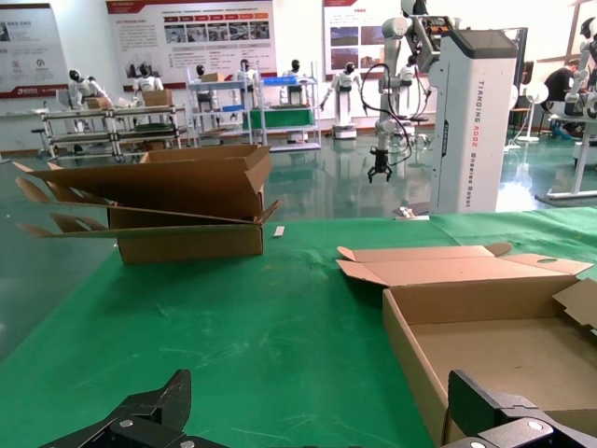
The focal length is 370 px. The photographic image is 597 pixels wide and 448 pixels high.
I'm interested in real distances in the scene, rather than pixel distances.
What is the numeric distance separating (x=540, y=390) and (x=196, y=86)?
5378 millimetres

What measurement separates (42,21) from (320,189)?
190.31 inches

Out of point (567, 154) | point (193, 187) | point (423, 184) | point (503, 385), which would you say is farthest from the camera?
point (567, 154)

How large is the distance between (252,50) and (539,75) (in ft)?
14.300

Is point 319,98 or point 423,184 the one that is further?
point 319,98

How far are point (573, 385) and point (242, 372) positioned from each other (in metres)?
0.329

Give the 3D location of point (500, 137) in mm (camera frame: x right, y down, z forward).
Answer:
(958, -396, 1702)

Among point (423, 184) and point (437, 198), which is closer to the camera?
point (437, 198)

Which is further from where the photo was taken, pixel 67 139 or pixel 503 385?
pixel 67 139

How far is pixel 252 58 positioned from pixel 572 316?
622.3 centimetres

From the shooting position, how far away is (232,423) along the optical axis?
33.4 centimetres

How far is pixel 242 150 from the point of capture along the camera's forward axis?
0.794m

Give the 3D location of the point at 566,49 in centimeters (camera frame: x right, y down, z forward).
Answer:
(394.4, -252.2, 527.5)

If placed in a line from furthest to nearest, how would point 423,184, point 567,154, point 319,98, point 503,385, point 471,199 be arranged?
point 319,98, point 567,154, point 423,184, point 471,199, point 503,385

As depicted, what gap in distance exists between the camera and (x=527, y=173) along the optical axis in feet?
13.300

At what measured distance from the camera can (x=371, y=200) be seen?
11.208ft

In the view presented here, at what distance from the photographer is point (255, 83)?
198.61 inches

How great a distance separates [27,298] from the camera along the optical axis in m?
2.205

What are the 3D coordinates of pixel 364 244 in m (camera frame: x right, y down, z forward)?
(0.129, 0.041, 0.691)

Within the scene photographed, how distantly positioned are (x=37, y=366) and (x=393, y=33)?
2.605m

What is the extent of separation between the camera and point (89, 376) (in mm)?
396

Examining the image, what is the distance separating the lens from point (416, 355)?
325 millimetres

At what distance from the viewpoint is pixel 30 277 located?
2428 millimetres
